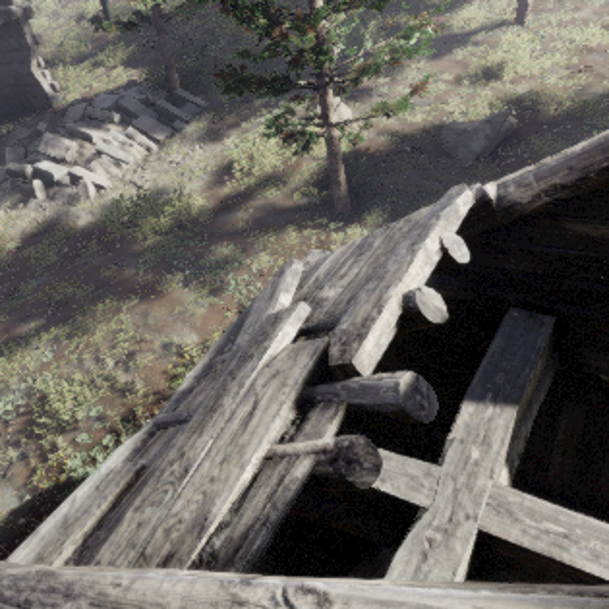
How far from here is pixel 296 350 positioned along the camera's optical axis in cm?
448

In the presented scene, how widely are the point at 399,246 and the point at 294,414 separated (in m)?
1.96

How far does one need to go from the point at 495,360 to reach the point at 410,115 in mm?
12413

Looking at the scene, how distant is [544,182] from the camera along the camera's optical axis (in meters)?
5.39

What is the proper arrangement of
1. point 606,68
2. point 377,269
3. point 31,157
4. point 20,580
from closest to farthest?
point 20,580 → point 377,269 → point 606,68 → point 31,157

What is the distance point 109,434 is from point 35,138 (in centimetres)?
1335

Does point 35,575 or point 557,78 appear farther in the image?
point 557,78

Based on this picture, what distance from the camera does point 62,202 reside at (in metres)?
16.5

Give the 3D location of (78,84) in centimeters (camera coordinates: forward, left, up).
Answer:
(2241, 860, 831)

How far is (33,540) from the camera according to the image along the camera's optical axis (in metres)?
4.46

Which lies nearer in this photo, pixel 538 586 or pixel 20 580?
pixel 538 586

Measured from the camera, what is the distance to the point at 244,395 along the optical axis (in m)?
4.34

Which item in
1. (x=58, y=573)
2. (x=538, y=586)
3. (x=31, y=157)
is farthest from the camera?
(x=31, y=157)

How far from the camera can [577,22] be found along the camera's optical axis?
1937 centimetres

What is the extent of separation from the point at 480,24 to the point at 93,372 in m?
16.3

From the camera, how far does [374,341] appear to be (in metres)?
4.06

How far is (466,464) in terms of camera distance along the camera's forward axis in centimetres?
461

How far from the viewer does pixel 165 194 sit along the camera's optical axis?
1562cm

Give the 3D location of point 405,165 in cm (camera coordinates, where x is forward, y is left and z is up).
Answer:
(1448, -216, 314)

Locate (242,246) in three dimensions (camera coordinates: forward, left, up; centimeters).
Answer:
(1334, 141, 125)

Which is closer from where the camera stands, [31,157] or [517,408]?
[517,408]

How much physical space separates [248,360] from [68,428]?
6.98m

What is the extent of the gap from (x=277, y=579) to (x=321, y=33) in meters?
11.2
